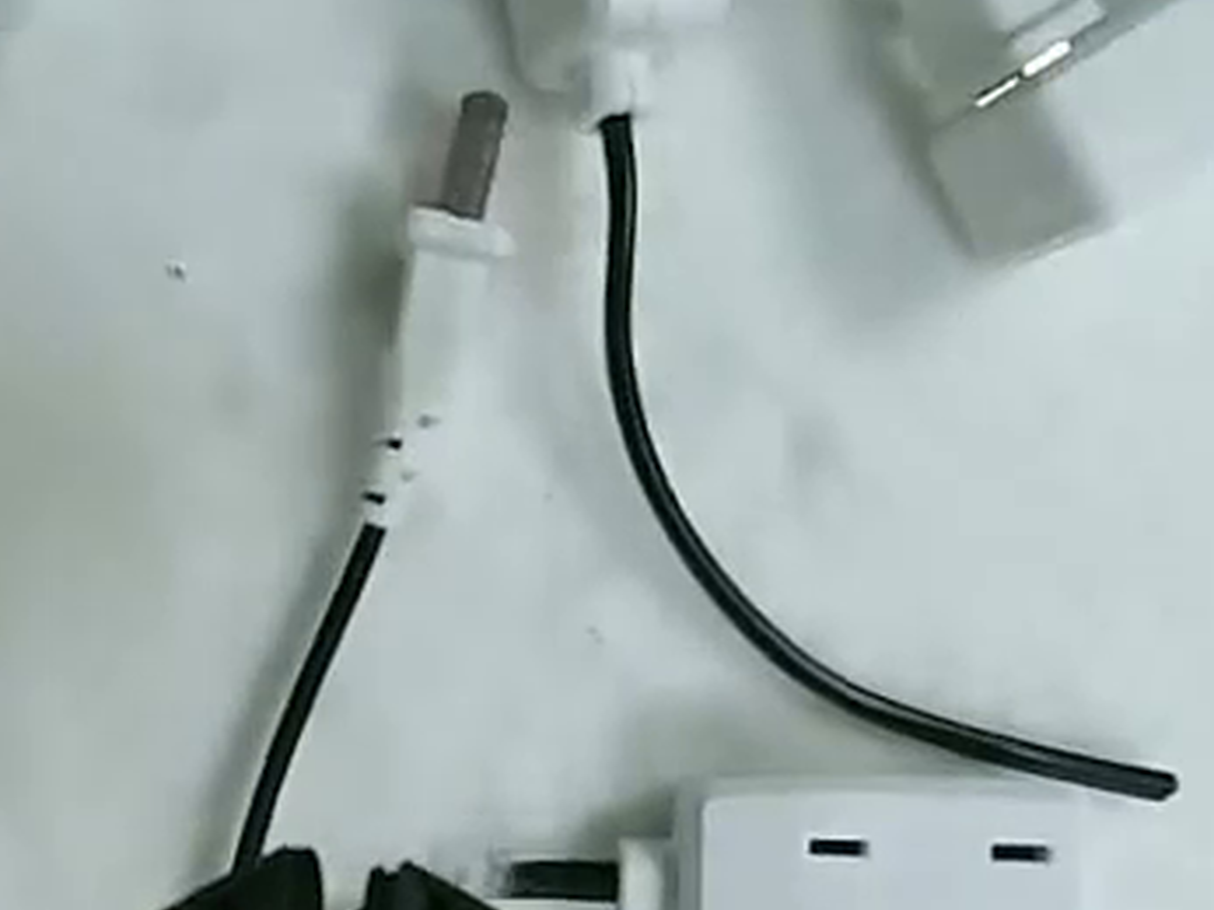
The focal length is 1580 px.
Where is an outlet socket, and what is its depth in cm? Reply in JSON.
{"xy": [886, 897], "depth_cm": 19.1}
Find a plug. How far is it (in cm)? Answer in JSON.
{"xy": [428, 316], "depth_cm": 19.2}
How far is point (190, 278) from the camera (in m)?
0.209
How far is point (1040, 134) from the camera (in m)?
0.189
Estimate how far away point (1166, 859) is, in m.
0.212
